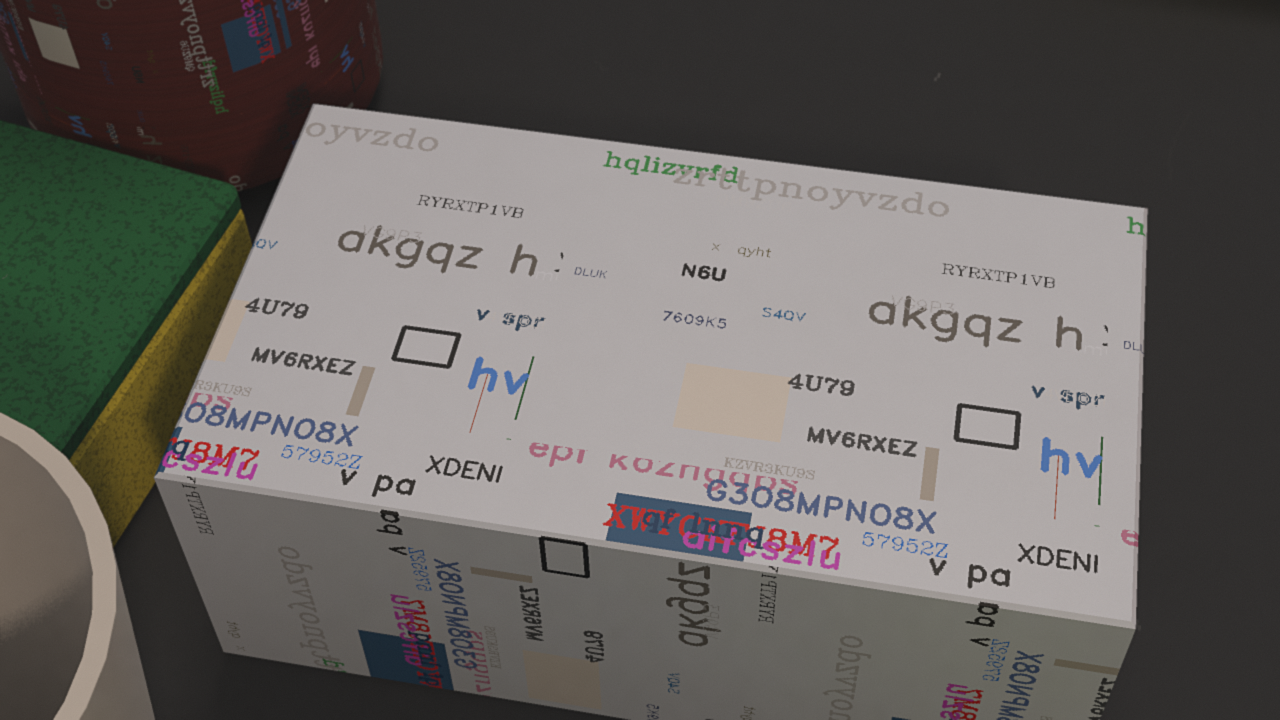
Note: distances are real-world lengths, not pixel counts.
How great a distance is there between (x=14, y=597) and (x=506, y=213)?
0.113 metres

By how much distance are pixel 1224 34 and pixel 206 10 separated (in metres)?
0.251

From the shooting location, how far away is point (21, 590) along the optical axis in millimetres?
282

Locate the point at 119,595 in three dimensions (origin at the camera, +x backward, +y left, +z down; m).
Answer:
(-0.239, 0.068, 0.031)

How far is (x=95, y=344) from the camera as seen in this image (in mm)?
354

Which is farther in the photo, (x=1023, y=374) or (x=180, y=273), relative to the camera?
(x=180, y=273)

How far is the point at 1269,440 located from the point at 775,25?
163 mm

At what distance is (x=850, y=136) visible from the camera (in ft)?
1.445

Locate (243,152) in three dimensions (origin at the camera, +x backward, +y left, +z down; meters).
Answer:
(-0.416, 0.090, -0.047)

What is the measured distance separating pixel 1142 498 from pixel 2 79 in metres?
0.292

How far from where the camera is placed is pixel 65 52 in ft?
1.282

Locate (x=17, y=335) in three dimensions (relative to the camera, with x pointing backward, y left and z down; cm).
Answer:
(-35.6, 12.1, -0.5)

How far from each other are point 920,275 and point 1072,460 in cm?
4.6

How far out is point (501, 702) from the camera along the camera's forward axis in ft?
1.145

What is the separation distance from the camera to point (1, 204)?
377 millimetres

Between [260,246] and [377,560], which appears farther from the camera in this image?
[260,246]

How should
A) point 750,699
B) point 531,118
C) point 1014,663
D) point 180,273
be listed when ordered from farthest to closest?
point 531,118 → point 180,273 → point 750,699 → point 1014,663

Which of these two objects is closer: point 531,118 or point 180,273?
point 180,273

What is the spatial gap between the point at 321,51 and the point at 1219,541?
221 mm

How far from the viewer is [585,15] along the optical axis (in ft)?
1.537

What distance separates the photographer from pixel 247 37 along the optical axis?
393 mm

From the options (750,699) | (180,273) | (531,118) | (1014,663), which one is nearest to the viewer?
(1014,663)

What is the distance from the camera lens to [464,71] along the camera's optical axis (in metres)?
0.456
